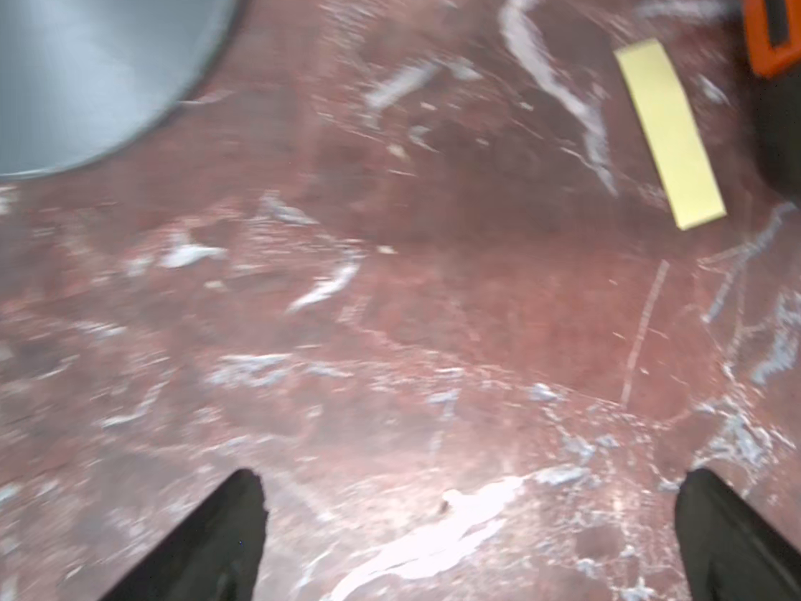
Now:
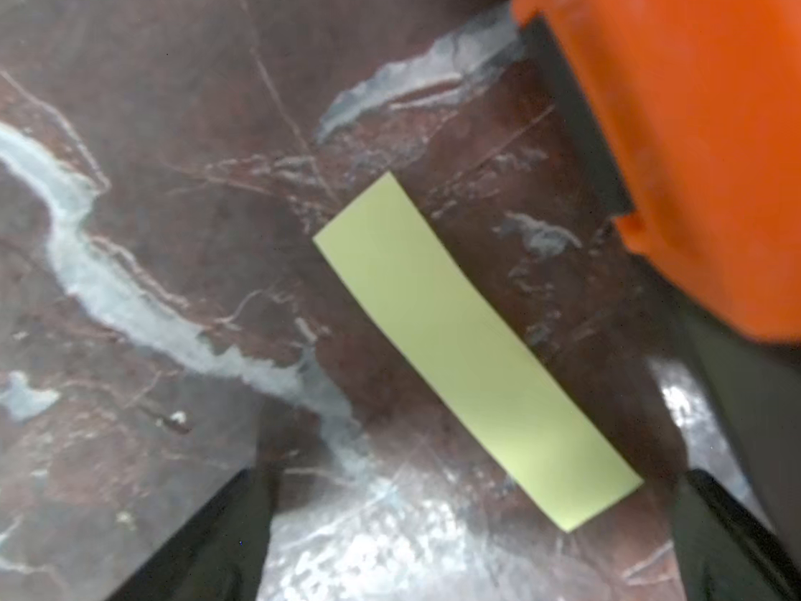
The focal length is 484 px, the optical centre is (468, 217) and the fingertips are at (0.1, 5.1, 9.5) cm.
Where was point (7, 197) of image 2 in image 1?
out of view
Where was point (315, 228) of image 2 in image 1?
[617, 49]
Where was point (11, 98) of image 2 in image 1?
out of view
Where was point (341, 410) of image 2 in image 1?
[600, 132]
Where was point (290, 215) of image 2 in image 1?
[610, 40]
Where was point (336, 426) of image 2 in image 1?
[594, 139]
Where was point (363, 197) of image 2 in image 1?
[643, 45]
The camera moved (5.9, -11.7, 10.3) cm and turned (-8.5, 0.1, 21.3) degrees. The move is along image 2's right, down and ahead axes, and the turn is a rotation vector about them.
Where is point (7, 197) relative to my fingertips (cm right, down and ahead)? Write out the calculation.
Match in image 1: out of view, so can't triangulate
Depth ≈ 9.2 cm
Right of the camera = (x - centre x) × depth / focal length = (7 - 468) × 9.2 / 484 = -8.8 cm
Down from the camera = (y - centre y) × depth / focal length = (197 - 217) × 9.2 / 484 = -0.4 cm
From the fingertips = (right, down, depth) - fingertips = (-8.8, -0.4, 9.2) - (0.1, 5.1, 9.5) = (-8.9, -5.5, -0.3) cm
Is that point where the fingertips would close? no
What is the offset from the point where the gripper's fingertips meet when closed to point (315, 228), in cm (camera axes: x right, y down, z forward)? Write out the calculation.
Match in image 1: (617, 49)
Lens distortion: small, but non-square pixels can throw off triangulation
Depth ≈ 9.2 cm
Right of the camera = (x - centre x) × depth / focal length = (315 - 468) × 9.2 / 484 = -2.9 cm
Down from the camera = (y - centre y) × depth / focal length = (228 - 217) × 9.2 / 484 = 0.2 cm
From the fingertips = (right, down, depth) - fingertips = (-2.9, 0.2, 9.2) - (0.1, 5.1, 9.5) = (-3.0, -4.9, -0.3) cm
Is that point where the fingertips would close? no
